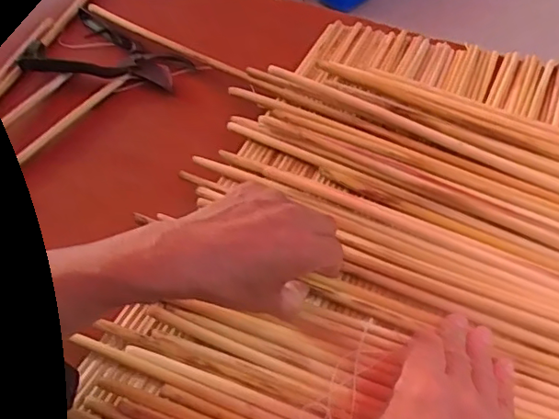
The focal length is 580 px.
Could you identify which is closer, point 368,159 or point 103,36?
point 368,159

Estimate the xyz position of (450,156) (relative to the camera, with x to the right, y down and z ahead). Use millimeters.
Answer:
(153, -47, 520)

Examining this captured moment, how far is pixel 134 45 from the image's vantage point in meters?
0.67

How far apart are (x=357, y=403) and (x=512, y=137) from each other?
0.931ft

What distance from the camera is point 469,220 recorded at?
1.570 feet

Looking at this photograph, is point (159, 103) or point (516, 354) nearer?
point (516, 354)

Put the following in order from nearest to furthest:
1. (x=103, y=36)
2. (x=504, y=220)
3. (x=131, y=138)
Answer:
(x=504, y=220), (x=131, y=138), (x=103, y=36)

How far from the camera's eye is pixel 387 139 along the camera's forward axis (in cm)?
54.0

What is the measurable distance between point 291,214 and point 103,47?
1.338 feet

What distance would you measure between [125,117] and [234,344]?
313 mm

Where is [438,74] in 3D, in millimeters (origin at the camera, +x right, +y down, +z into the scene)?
(176, -150, 650)

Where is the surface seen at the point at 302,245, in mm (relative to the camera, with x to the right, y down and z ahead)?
(15, 24, 392)

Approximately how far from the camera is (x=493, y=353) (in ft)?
1.33

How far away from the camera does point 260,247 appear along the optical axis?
378mm

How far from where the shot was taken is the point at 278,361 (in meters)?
0.42

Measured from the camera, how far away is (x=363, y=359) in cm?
41.3

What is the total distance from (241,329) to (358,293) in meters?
0.09

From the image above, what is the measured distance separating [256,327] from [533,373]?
19.6 centimetres

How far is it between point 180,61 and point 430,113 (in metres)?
0.28

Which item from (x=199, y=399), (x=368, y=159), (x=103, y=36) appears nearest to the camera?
(x=199, y=399)

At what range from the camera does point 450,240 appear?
0.47m

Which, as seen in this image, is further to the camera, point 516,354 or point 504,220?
point 504,220

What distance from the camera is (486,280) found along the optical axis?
0.44m
